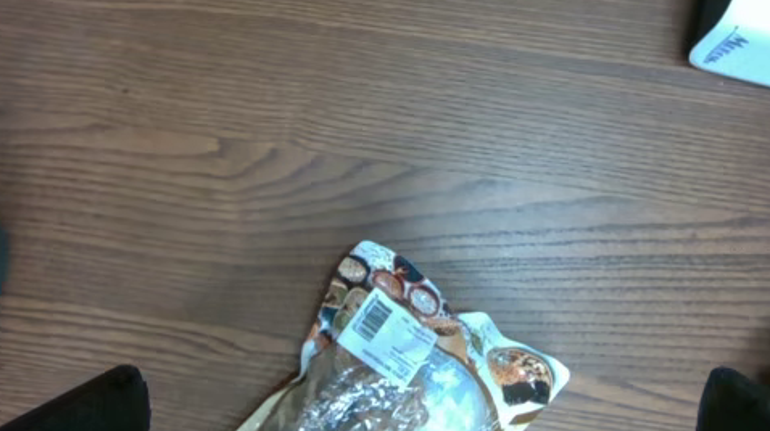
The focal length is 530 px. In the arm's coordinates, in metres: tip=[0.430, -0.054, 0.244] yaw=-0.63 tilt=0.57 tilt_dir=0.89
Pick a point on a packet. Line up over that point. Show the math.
Packet: at (416, 394)
Where the gripper would land: (402, 309)
Gap right in the image ≈ 0.008 m
Gap up in the image ≈ -0.050 m
Image right, in the arm's axes = (cos(yaw), sin(yaw)) = (cos(-0.63), sin(-0.63)) = (0.808, -0.589)
Image up, in the arm's axes = (-sin(yaw), cos(yaw)) = (0.589, 0.808)
Move = gap right × image right + gap up × image up = 0.008 × (0.808, -0.589) + (-0.050) × (0.589, 0.808) = (-0.023, -0.045) m
New position = tip + move = (0.430, -0.054) + (-0.023, -0.045) = (0.407, -0.099) m
Distance to move = √((-0.023)² + (-0.045)²) = 0.051 m
Lined up already (within 0.02 m)? 0.051 ≥ 0.02, so no
